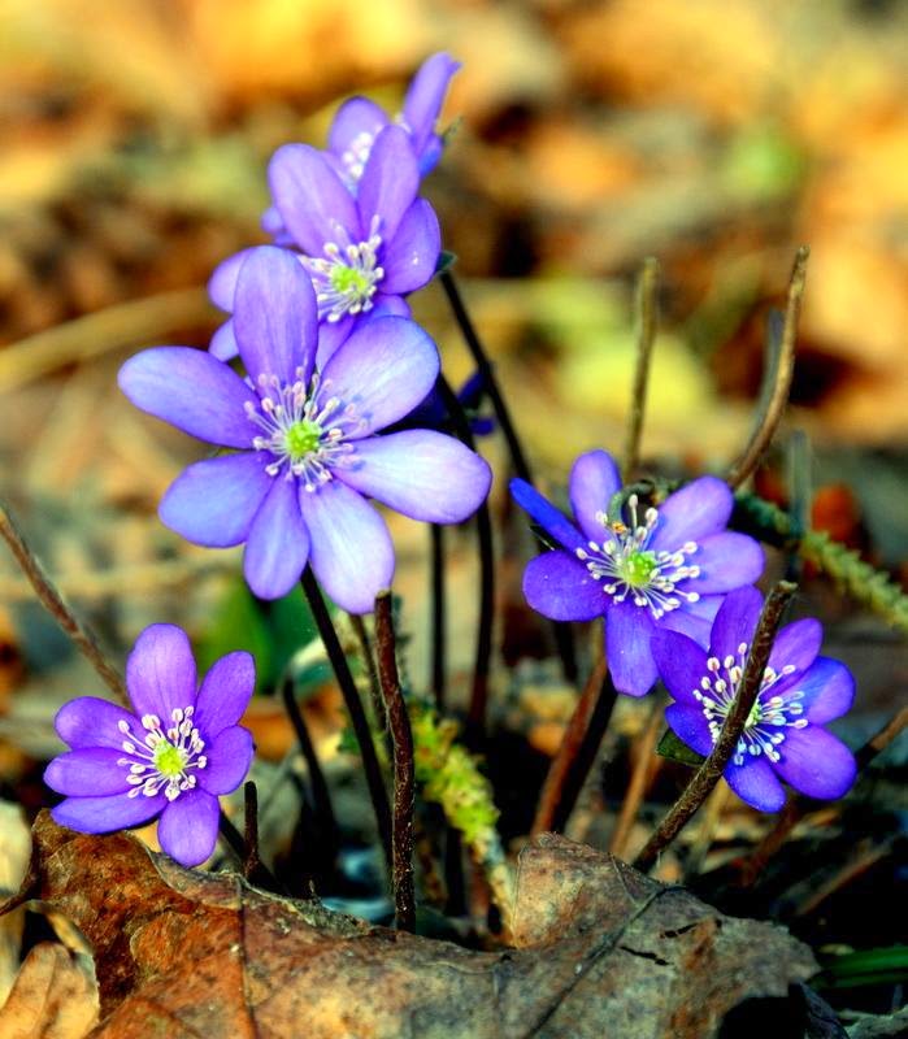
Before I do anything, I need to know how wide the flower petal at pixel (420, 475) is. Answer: around 0.7 cm
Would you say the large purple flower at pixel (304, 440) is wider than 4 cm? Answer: no
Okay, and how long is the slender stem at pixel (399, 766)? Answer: around 2.6 cm
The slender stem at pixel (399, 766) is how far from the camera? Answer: around 15.4 cm
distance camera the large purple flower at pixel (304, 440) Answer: around 16.2 cm
